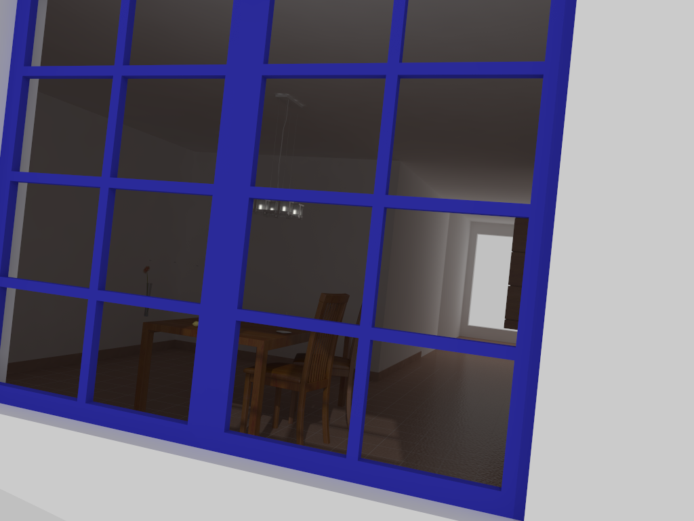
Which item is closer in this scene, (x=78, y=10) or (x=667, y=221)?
(x=667, y=221)

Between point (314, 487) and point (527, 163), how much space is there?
5330mm

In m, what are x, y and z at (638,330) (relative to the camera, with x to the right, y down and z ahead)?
(0.60, 0.15, 1.25)

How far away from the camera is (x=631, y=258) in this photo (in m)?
1.26

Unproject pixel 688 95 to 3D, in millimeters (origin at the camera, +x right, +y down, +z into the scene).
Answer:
(704, -338, 1237)

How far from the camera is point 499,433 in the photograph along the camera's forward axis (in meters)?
4.99

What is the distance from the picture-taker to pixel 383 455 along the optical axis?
13.4ft

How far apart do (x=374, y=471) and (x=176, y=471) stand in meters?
0.52

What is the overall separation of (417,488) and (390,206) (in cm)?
70

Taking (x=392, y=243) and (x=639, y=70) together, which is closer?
(x=639, y=70)

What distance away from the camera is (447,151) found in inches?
237

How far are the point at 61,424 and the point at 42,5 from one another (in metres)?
1.38

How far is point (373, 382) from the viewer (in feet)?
21.9

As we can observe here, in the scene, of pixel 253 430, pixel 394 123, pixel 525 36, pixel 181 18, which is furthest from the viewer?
pixel 253 430

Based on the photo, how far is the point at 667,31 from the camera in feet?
4.12

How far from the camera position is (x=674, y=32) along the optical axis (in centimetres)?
125

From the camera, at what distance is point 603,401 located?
4.14 ft

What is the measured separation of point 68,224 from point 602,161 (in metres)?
5.53

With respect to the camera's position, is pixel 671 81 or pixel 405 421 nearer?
pixel 671 81

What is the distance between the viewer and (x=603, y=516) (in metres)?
1.25

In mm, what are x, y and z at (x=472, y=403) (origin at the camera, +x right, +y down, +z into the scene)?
(1270, 1448, 6073)

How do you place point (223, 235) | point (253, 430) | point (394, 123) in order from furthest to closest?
point (253, 430) → point (223, 235) → point (394, 123)

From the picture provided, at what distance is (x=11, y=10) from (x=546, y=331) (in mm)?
1884
